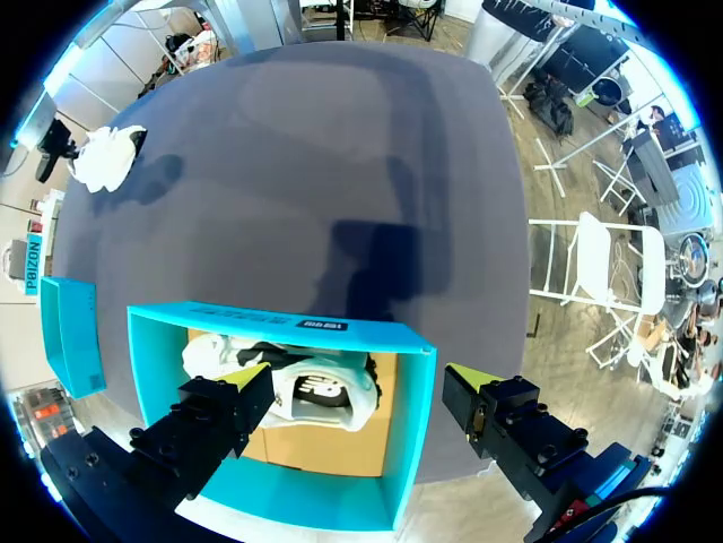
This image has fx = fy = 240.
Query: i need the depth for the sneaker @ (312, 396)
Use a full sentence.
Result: The distance between the lens and the sneaker @ (312, 396) is 283 millimeters.
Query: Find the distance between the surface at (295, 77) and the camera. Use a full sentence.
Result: The depth of the surface at (295, 77) is 361 millimeters.
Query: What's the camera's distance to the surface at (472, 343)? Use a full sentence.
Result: The surface at (472, 343) appears at a camera distance of 342 millimeters.
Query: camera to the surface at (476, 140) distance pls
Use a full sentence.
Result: From where the picture was taken, the surface at (476, 140) is about 360 millimeters away.
